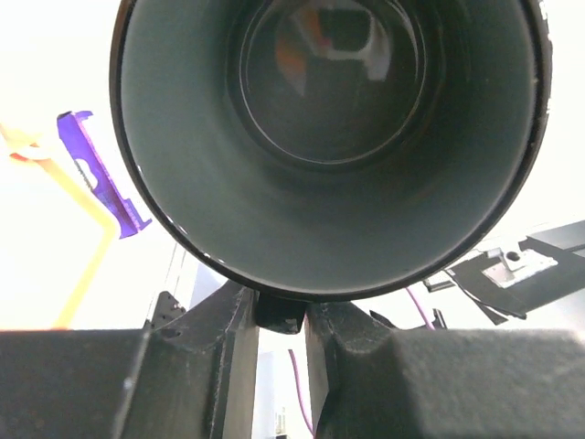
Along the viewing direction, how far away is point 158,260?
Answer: About 62.8 centimetres
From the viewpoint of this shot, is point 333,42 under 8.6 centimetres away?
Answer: No
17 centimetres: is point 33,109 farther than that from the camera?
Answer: Yes
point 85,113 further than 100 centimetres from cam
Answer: No
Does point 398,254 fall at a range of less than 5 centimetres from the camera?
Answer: No
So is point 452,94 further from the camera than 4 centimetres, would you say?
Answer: Yes
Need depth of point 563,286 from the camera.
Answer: About 66.1 centimetres
